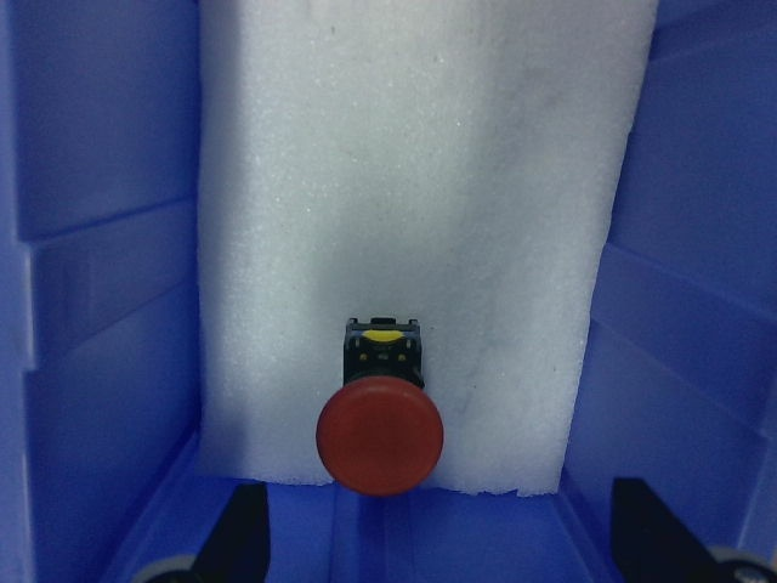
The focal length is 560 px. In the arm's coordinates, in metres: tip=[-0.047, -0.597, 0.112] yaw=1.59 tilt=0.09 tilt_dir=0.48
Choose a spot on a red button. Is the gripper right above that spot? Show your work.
Red button: pixel (379, 434)
Spot straight below the gripper: (432, 480)
Gap right in the picture ≈ -0.015 m
Gap up in the picture ≈ 0.016 m
Picture right, in the arm's axes = (cos(yaw), sin(yaw)) = (cos(1.59), sin(1.59)) = (-0.019, 1.000)
Picture up, in the arm's axes = (-sin(yaw), cos(yaw)) = (-1.000, -0.019)
Move = gap right × picture right + gap up × picture up = -0.015 × (-0.019, 1.000) + 0.016 × (-1.000, -0.019) = (-0.016, -0.015) m
New position = tip + move = (-0.047, -0.597) + (-0.016, -0.015) = (-0.063, -0.612) m
Length of the move = √((-0.016)² + (-0.015)²) = 0.022 m
Lined up (within 0.02 m)? 0.022 ≥ 0.02, so no
